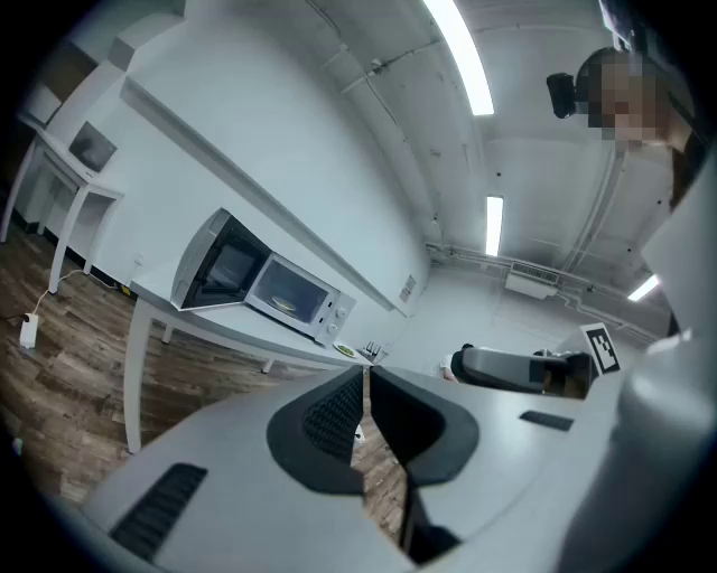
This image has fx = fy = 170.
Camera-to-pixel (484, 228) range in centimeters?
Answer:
244
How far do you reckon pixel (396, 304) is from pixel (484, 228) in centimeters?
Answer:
215
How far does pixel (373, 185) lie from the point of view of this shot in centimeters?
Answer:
210
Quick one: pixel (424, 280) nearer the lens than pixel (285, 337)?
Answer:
no
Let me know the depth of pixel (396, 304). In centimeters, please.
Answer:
332
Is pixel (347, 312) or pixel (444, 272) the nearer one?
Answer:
pixel (347, 312)
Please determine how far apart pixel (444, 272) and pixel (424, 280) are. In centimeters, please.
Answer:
54
